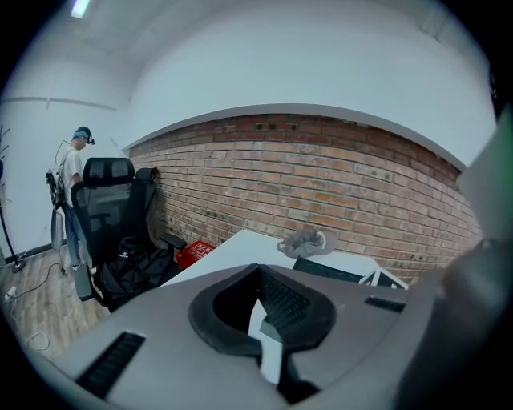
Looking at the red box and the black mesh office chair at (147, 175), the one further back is the black mesh office chair.
